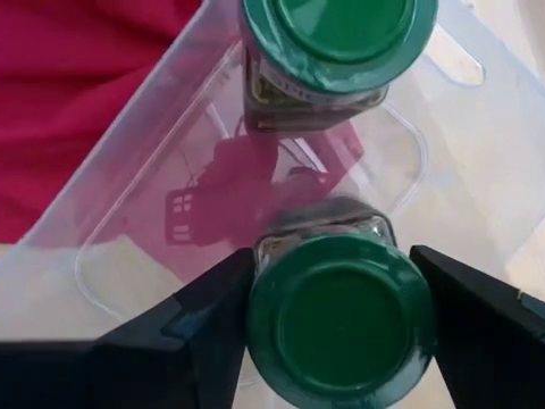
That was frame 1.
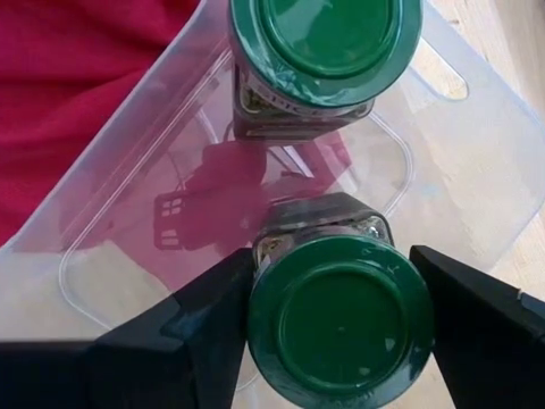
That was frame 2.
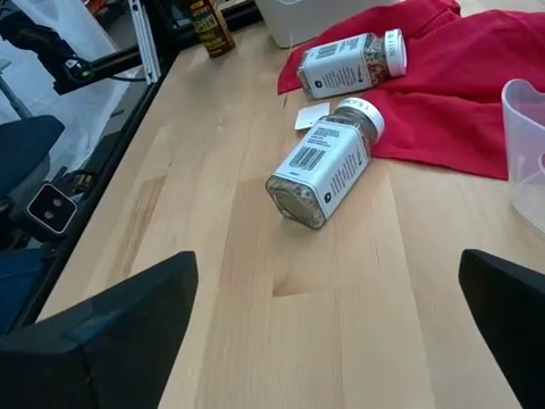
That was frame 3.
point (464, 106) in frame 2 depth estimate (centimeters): 20.4
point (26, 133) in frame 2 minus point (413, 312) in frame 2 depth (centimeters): 8.7
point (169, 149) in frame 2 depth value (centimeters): 18.5
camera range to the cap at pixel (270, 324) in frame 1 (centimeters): 8.1
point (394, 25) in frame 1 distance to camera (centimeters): 8.0
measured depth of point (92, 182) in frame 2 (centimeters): 18.1
